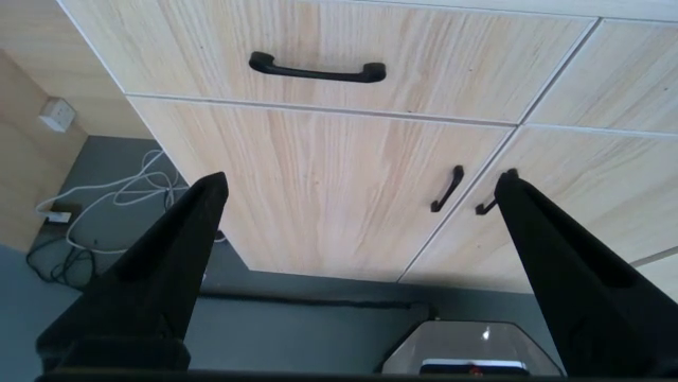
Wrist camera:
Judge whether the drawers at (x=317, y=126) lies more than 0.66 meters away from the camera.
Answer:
no
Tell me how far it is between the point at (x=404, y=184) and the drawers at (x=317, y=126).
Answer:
My estimate is 0.172 meters.
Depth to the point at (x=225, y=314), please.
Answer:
1.009 meters or so.
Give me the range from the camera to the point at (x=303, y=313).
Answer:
Somewhere near 1.020 meters.
